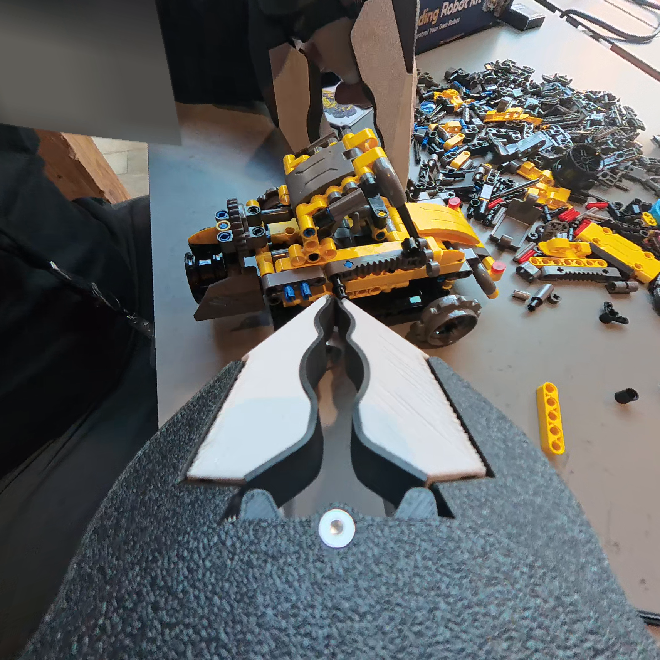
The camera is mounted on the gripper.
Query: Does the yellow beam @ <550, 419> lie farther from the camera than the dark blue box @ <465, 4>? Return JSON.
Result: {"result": false}
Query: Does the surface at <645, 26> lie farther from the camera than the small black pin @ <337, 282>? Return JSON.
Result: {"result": true}
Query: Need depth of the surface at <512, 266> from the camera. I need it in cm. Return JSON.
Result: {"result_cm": 22.7}
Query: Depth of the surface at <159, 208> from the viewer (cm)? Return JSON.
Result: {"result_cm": 25.8}
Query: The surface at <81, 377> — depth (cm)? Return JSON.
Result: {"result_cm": 26.4}
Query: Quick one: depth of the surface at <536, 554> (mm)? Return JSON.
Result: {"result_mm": 51}
